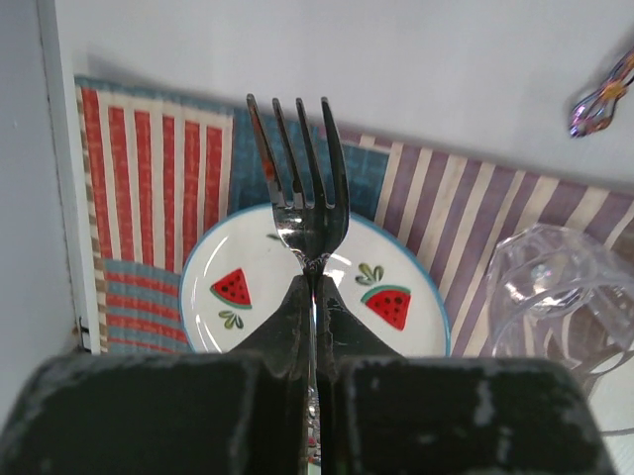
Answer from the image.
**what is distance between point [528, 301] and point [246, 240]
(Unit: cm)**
19.5

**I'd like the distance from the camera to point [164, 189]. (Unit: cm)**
29.2

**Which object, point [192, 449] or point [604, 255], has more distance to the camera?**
point [604, 255]

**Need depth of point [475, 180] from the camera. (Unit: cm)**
23.2

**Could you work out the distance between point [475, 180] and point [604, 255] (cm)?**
9.0

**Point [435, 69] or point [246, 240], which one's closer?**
point [435, 69]

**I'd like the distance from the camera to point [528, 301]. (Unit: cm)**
24.9

